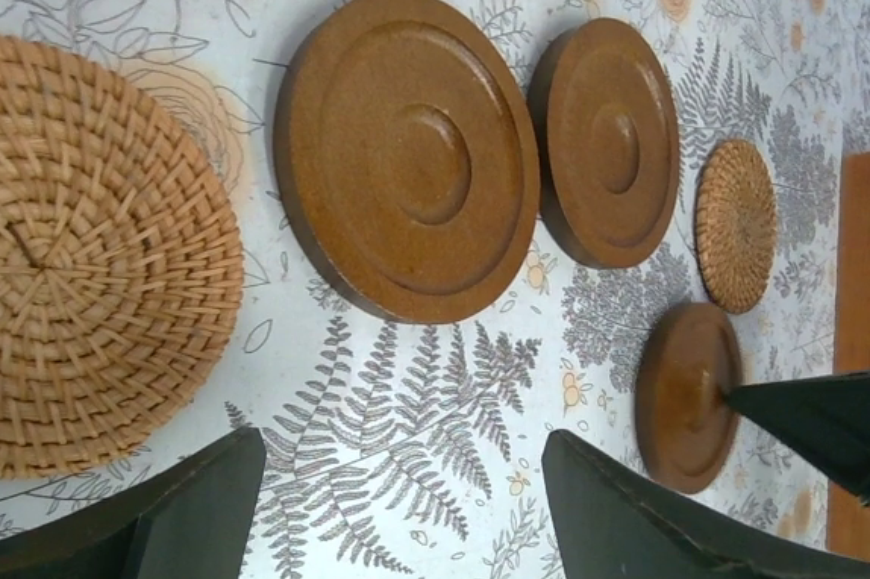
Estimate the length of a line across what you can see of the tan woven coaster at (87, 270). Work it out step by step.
True size: about 9.7 cm
Edge pixels: (84, 59), (84, 467)
Apparent size = 467 - 59 = 408 px
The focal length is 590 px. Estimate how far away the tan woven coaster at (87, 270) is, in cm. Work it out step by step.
Distance from the camera = focal length * true size / apparent size = 590 * 9.7 / 408 = 14.0 cm
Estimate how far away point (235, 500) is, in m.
0.127
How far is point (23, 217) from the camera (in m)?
0.132
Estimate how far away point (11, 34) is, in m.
0.134
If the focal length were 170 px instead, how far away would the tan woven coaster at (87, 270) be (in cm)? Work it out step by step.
Distance from the camera = focal length * true size / apparent size = 170 * 9.7 / 408 = 4.0 cm
